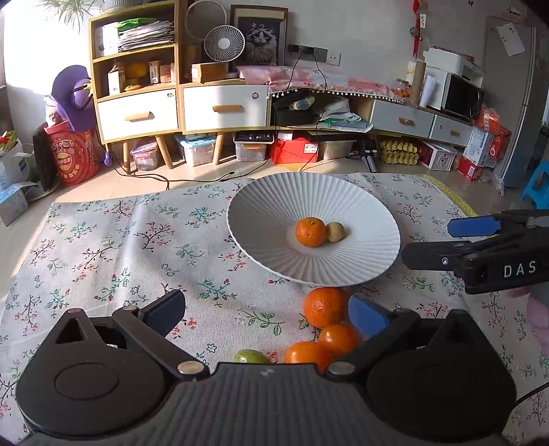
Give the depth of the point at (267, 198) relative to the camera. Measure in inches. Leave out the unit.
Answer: 13.3
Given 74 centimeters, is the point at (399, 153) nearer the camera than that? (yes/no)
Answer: No.
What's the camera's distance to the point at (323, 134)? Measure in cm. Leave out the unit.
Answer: 114.7
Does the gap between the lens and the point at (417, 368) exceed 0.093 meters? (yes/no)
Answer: No.
